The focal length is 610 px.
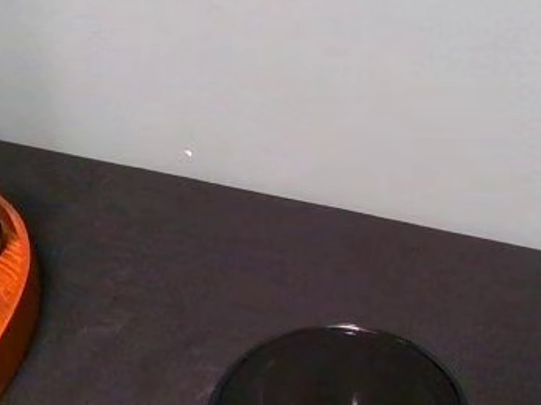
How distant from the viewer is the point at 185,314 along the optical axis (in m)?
0.291

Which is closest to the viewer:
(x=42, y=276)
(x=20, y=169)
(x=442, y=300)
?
(x=442, y=300)

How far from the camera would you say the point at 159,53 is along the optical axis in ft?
1.285

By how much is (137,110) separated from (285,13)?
13.4 cm

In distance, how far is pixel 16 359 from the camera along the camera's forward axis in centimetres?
26.5

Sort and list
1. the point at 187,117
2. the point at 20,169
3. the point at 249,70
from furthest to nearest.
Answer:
1. the point at 20,169
2. the point at 187,117
3. the point at 249,70

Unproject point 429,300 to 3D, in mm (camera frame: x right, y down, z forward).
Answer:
(77, 47, 286)

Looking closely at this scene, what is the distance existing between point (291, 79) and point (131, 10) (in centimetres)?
11.2

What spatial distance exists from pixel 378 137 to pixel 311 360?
0.609 feet

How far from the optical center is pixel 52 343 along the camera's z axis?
0.919 feet

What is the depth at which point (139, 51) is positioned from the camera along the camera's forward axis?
1.309 ft

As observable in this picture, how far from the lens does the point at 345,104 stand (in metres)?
0.342

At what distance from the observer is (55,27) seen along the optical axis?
0.425 meters

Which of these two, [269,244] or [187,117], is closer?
[269,244]

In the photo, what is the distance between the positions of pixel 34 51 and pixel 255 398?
1.147ft

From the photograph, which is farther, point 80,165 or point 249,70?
point 80,165

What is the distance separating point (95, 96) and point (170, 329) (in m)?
0.214

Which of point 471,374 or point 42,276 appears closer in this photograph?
point 471,374

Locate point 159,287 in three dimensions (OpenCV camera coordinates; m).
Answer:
(-0.056, 0.044, 0.313)

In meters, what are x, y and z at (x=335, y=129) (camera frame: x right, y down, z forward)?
(0.037, -0.041, 0.353)

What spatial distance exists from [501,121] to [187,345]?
18.7 cm

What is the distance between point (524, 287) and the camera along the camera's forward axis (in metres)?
0.289

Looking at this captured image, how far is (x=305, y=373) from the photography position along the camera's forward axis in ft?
0.598
